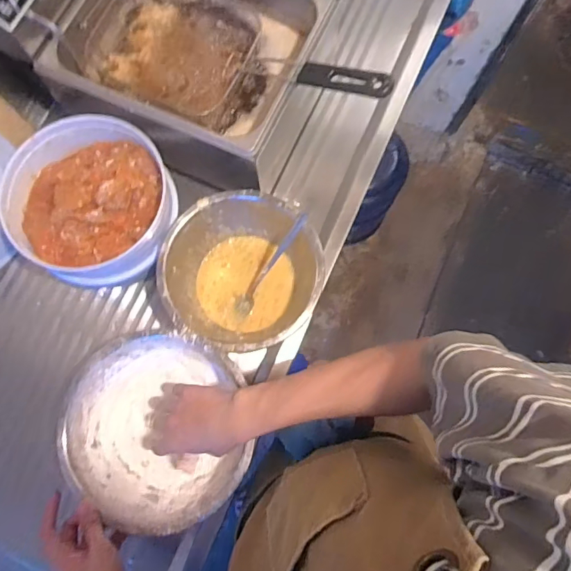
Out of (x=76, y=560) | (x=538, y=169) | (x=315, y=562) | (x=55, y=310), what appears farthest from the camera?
(x=538, y=169)

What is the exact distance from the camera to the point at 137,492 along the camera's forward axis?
608mm

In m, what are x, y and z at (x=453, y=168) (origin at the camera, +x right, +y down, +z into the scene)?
(0.584, -0.408, 1.635)

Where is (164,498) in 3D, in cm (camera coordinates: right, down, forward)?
(-15.6, 27.5, 60.6)

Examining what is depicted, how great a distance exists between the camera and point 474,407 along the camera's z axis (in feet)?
1.064

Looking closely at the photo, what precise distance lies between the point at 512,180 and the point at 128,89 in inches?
55.79

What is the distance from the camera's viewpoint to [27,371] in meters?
0.671

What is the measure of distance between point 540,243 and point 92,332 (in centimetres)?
146.9

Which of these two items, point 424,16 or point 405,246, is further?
point 405,246

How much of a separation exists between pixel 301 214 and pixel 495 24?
0.851m

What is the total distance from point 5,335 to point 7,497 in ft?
0.732

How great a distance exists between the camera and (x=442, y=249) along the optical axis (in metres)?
1.555

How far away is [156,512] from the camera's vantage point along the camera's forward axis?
0.575 meters

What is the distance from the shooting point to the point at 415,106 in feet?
4.773

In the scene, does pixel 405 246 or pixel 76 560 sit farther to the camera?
pixel 405 246

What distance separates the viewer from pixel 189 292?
687 millimetres

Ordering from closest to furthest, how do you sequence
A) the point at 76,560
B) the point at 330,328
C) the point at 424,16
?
1. the point at 76,560
2. the point at 424,16
3. the point at 330,328

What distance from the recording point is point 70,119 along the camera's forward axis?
63.3cm

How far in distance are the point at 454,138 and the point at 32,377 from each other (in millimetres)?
1498

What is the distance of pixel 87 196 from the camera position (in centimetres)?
61.1

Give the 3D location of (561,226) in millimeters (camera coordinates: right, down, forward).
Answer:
(933, -198, 1586)

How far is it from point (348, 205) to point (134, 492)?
0.500 m
